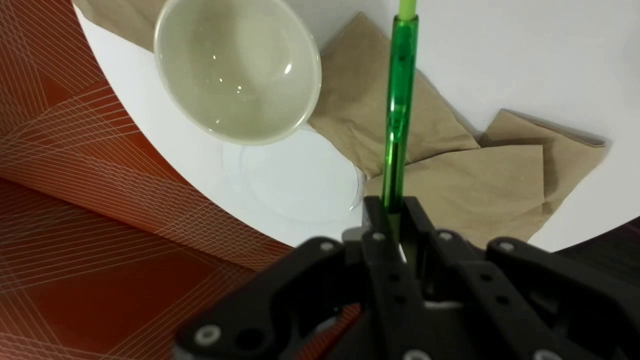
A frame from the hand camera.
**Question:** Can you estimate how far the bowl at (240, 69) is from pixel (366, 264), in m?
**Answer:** 0.266 m

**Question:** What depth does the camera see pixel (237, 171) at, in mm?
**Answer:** 415 mm

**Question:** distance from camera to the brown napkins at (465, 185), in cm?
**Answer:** 36.5 cm

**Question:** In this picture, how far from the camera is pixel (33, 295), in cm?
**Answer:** 79.3 cm

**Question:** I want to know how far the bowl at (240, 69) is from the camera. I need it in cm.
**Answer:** 32.5 cm

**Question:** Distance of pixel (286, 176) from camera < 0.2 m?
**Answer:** Nope

